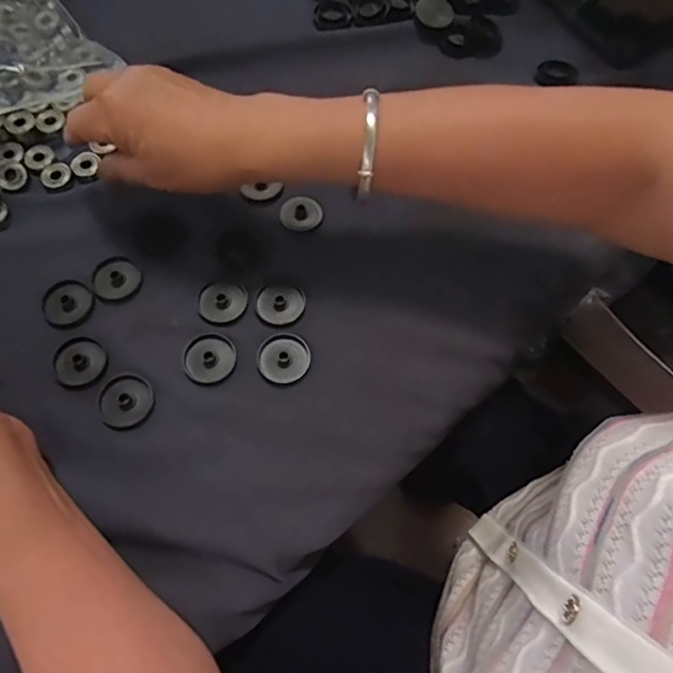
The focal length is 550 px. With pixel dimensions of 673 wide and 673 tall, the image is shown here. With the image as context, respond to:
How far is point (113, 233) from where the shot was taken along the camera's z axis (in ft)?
1.280

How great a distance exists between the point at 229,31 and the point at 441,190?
357 mm

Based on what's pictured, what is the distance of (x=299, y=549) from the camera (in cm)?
31.2

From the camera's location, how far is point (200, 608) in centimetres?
29.8

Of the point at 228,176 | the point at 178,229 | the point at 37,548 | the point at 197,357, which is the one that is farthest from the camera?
the point at 178,229

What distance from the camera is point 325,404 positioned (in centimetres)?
34.9

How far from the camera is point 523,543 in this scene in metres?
0.323

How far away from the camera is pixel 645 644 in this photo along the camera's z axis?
189mm

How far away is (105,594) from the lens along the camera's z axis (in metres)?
0.267

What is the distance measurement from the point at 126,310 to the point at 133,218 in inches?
2.79

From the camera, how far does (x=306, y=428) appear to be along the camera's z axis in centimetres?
34.1

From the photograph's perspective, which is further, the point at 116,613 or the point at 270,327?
the point at 270,327

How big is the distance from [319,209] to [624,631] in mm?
305

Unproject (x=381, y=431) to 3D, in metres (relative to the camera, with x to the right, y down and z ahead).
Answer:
(0.028, 0.060, 0.346)

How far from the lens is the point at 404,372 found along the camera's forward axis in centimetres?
36.4

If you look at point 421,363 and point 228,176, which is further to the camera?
point 421,363

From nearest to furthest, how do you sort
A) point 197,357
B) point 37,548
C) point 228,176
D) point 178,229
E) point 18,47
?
point 37,548, point 228,176, point 197,357, point 178,229, point 18,47

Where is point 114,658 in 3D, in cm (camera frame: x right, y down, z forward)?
(-10.3, 14.8, 25.3)

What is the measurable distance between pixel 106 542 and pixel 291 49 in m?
0.390

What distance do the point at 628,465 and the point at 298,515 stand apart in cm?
17.6

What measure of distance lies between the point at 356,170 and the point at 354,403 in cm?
14.4

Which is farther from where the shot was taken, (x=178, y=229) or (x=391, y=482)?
(x=178, y=229)

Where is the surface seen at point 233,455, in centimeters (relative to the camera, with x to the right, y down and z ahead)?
(-6.2, 7.2, 33.2)
